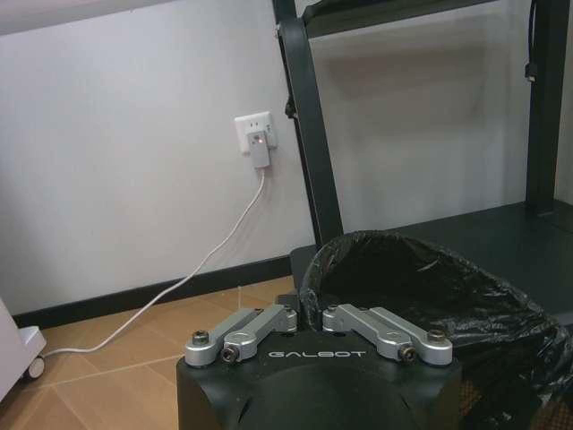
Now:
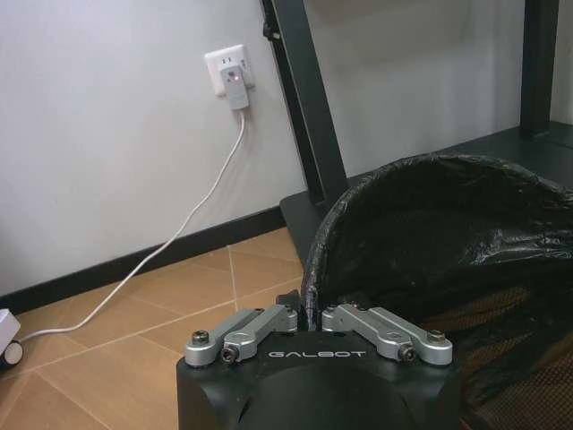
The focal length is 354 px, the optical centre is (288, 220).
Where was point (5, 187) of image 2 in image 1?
[51, 217]
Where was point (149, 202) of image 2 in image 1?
[172, 241]
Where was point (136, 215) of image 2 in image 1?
[159, 251]
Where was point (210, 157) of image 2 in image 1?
[231, 206]
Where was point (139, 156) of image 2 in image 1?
[168, 200]
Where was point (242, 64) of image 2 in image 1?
[267, 129]
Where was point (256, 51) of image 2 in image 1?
[280, 118]
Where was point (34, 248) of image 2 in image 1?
[67, 272]
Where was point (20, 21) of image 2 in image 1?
[86, 85]
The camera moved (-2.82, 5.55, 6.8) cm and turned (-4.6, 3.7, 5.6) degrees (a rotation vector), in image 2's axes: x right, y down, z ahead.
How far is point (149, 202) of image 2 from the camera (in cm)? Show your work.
Same point in image 1: (172, 241)
Lens distortion: small
Without the rotation = (172, 241) rotated by (4.6, -3.7, -5.6) degrees = (148, 225)
Disparity in y = 225 - 202 = 23 px
Pixels from centre = 225 - 220 = 5 px
Depth = (focal length * move down - pixels from centre * move ahead) / disparity = (354 * 5.55 - 5 * 6.8) / 23 = (1964.7 - 34) / 23 = 1930.7 / 23 = 83.9 cm
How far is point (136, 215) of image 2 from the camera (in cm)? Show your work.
Same point in image 1: (159, 251)
Lens distortion: small
Without the rotation = (159, 251) rotated by (4.6, -3.7, -5.6) degrees = (136, 237)
Disparity in y = 237 - 215 = 22 px
Pixels from centre = 237 - 220 = 17 px
Depth = (focal length * move down - pixels from centre * move ahead) / disparity = (354 * 5.55 - 17 * 6.8) / 22 = (1964.7 - 115.6) / 22 = 1849.1 / 22 = 84.0 cm
